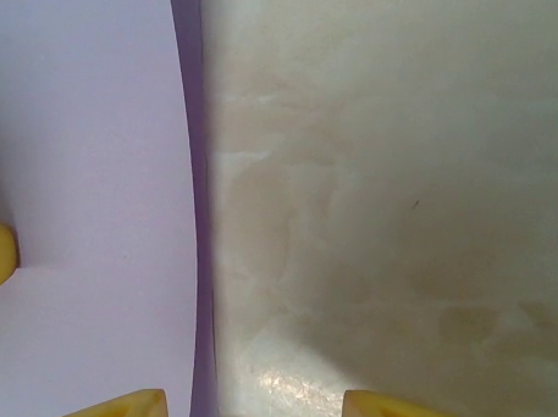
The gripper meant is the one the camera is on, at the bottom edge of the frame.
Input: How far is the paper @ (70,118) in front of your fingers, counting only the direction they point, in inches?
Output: Still 3.2 in.
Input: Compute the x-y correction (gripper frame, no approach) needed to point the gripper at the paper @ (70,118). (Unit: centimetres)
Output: It's 5.8 cm to the left and 4.0 cm up.
